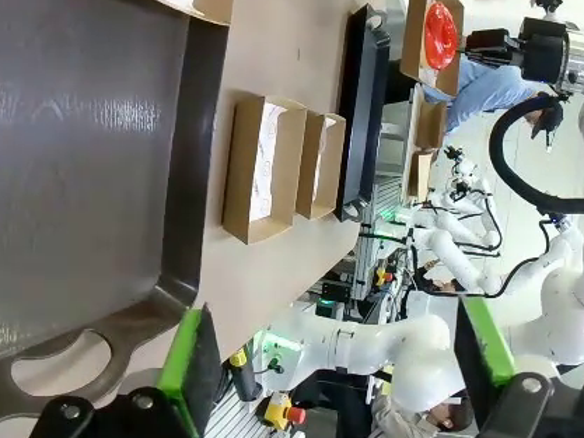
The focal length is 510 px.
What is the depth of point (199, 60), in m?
0.375
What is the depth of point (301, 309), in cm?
111.5
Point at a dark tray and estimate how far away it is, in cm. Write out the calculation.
Position in the image: (366, 59)
Edge pixels: (349, 218), (371, 9)
Size in pixels = √((371 - 349)² + (218 - 9)²) = 210 px
Real size ≈ 40.4 cm
Depth = focal length · real size / size in pixels = 510 · 40.4 / 210 = 98.1 cm
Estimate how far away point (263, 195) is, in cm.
57.8
